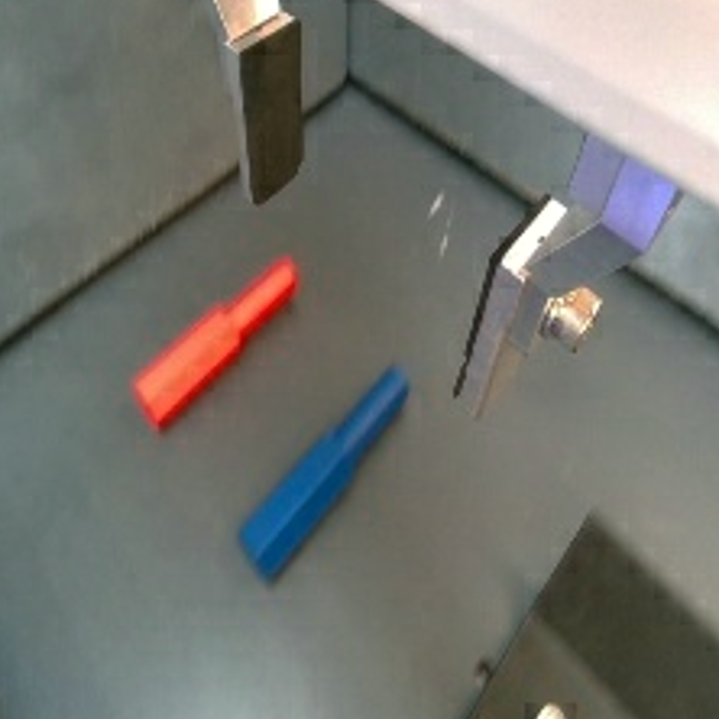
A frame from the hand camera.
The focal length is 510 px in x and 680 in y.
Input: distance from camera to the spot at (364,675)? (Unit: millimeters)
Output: 207mm.
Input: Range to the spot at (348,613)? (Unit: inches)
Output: 8.6in.
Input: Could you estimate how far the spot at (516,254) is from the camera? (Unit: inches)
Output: 4.4in.
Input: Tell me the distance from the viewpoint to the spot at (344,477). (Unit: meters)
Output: 0.235m.
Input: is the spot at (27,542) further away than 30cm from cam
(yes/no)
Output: No.
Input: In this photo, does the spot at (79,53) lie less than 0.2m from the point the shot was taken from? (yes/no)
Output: No.
